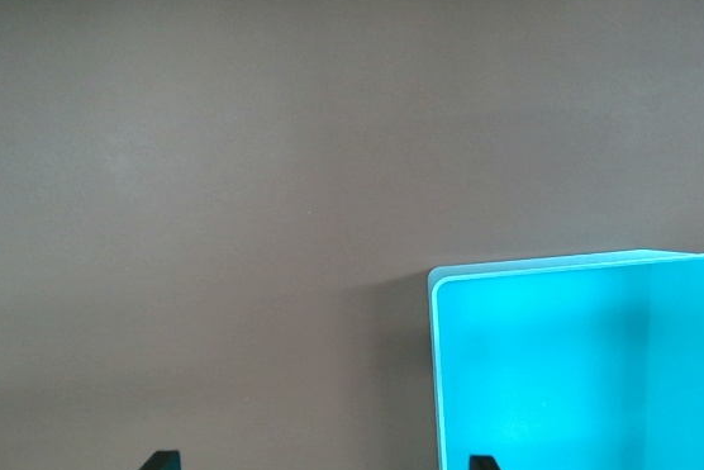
Do I correct left or right to get aligned with the bin at (583, 412)? Tell me briefly. Right for the bin at (583, 412).
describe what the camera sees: A bright blue, straight-sided container sits at the lower right on a plain grey-brown surface, with two dark gripper tips at the bottom edge.
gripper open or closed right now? Open
What's the forward offset of the bin at (583, 412) from the fingertips along the tool axis, in millimeters? Tell me briefly. Close to 338 mm.
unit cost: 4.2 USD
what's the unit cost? 4.2 USD
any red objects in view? No
